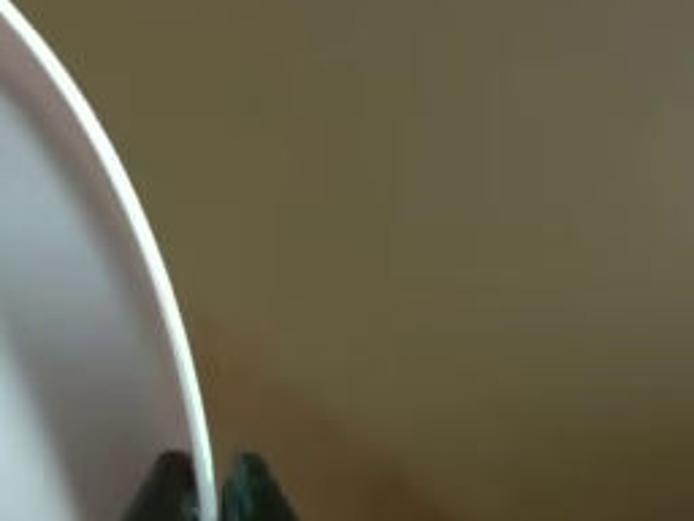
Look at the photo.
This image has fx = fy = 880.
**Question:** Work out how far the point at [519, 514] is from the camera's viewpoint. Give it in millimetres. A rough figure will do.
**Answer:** 874 millimetres

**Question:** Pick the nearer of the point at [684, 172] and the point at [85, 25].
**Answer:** the point at [85, 25]

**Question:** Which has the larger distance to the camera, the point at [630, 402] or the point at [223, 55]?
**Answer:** the point at [630, 402]

